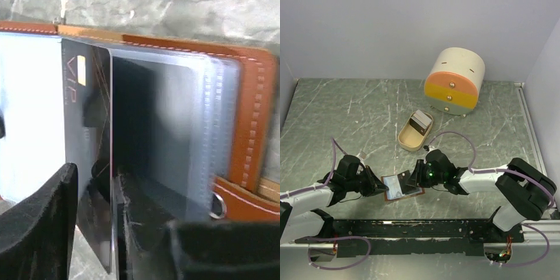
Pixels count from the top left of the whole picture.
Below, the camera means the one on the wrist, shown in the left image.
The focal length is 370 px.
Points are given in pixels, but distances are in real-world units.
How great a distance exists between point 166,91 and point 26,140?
0.10 metres

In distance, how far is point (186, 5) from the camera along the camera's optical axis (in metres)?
0.13

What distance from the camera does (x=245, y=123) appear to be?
11.6 centimetres

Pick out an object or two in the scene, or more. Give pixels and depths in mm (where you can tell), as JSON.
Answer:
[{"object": "clear pockets", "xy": [167, 121]}, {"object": "black VIP credit card", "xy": [89, 108], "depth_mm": 138}]

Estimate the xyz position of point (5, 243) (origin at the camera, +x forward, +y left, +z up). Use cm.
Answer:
(6.9, 2.6, -2.0)

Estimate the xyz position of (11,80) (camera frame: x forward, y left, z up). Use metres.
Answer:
(0.180, 0.065, 0.030)

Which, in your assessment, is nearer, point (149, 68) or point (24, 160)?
point (149, 68)

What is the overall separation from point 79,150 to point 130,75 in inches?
1.74

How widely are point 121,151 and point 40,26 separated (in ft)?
0.26

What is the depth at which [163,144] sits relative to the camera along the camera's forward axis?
12.6 cm

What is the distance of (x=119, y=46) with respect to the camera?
12.9 cm

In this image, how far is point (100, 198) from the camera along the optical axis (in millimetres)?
143

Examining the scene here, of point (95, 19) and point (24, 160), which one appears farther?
point (24, 160)

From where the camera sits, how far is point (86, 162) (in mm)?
148

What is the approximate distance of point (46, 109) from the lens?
6.67 inches

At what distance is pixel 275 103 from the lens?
118mm

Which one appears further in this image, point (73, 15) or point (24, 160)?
point (24, 160)

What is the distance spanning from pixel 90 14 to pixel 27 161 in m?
0.08
